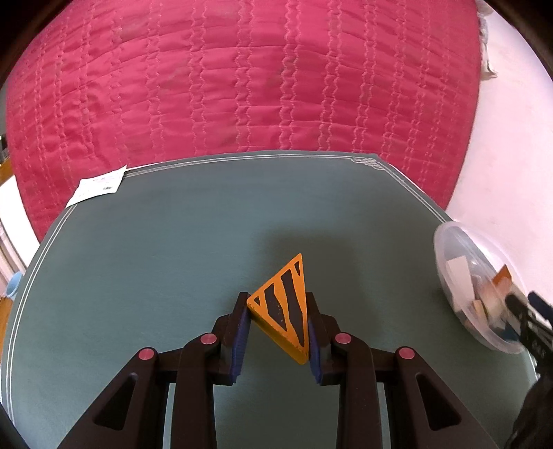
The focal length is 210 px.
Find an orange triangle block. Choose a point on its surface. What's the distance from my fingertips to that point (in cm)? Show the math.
Where the fingertips would meet: pixel (277, 298), depth ≈ 13.1 cm
Orange triangle block: pixel (283, 307), depth ≈ 9.8 cm
Forward = object depth - fingertip depth = 9.8 - 13.1 = -3.3 cm
Right of the fingertips ≈ 0.3 cm
Down from the fingertips ≈ -0.4 cm
Total distance = √(forward² + right² + down²) = √((-3.3)² + 0.3² + (-0.4)²) = 3.3 cm
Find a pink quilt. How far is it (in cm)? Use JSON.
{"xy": [241, 76], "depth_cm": 34.6}
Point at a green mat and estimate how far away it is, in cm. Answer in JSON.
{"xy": [155, 259], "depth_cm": 20.4}
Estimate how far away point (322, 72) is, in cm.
36.2
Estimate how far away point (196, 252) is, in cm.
21.6
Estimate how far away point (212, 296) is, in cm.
17.8
